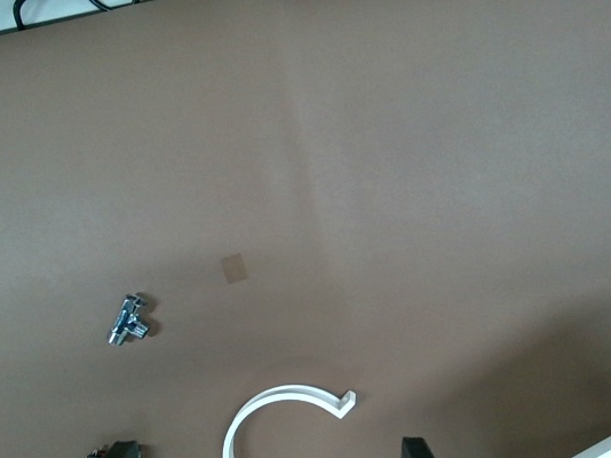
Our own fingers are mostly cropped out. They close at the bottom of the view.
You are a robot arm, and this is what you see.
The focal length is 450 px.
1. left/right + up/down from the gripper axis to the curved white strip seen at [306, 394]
Right 1.5cm and down 9.3cm.
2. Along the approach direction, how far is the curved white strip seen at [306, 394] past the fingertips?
32.0cm.
